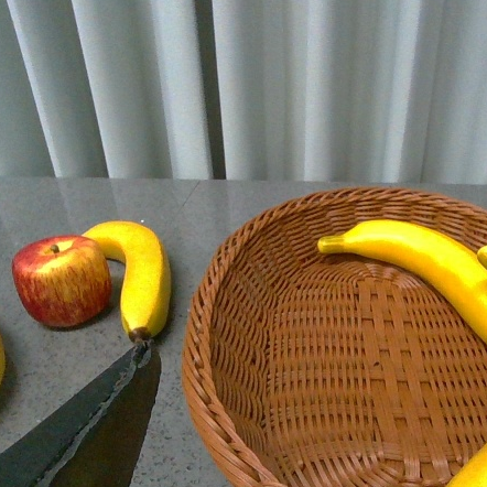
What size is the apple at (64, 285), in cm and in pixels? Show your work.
Real size ~ 7.5 cm
Edge pixels: (48, 237), (78, 324)
Apparent size = sqrt((78 - 48)**2 + (324 - 237)**2) = 92 px
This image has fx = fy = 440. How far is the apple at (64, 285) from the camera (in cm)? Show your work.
Depth = focal length * real size / apparent size = 440 * 7.5 / 92 = 35.9 cm
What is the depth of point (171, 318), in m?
0.360
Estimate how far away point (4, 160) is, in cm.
65.6
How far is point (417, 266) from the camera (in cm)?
37.2
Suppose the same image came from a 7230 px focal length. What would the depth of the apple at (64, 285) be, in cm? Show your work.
Depth = focal length * real size / apparent size = 7230 * 7.5 / 92 = 589.4 cm
